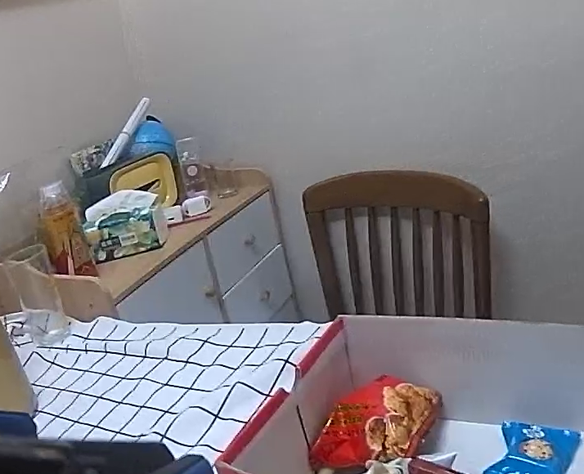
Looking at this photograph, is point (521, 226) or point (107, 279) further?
point (521, 226)

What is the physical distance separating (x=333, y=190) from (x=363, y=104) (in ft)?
0.674

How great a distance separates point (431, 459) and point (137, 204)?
84.7 cm

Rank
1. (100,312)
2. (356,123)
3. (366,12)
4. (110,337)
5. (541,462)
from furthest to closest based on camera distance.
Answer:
(356,123) > (366,12) > (100,312) > (110,337) > (541,462)

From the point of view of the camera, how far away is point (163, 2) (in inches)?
55.01

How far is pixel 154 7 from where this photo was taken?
4.627 ft

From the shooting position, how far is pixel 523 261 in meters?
1.279

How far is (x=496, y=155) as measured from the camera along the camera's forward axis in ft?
4.005

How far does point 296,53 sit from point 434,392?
3.191 feet

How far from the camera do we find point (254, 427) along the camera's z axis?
0.428m

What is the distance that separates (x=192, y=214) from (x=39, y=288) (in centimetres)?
43.1

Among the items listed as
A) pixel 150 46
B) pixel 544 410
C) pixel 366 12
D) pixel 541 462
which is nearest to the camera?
pixel 541 462

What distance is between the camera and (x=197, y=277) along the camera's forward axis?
1177 mm

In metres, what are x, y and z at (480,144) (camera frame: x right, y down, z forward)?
(0.387, -0.201, 1.225)

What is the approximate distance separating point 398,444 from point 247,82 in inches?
42.92

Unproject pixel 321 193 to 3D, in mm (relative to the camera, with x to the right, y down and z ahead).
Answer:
(64, -100, 1388)

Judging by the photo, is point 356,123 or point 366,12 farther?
point 356,123

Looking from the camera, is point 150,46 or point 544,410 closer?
point 544,410

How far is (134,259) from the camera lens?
1.121 meters

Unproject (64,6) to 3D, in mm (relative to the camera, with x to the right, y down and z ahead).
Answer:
(-547, -541, 1285)

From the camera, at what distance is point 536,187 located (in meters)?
1.208

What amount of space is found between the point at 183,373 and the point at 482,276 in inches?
27.50

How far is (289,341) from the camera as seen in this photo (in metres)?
0.731
